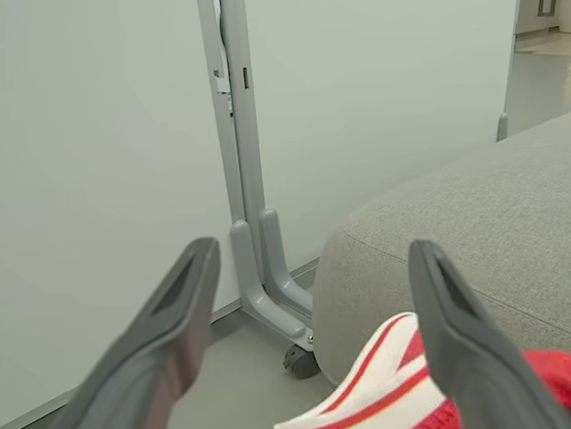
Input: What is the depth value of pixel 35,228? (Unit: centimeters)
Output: 63.9 centimeters
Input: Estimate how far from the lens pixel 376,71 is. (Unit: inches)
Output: 39.5 inches
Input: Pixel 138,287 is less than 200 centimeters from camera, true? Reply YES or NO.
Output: YES
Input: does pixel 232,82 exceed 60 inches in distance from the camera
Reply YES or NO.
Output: NO
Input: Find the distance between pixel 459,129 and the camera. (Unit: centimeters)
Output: 127.6 centimeters
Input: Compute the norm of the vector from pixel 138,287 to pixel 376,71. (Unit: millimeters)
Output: 645 millimeters
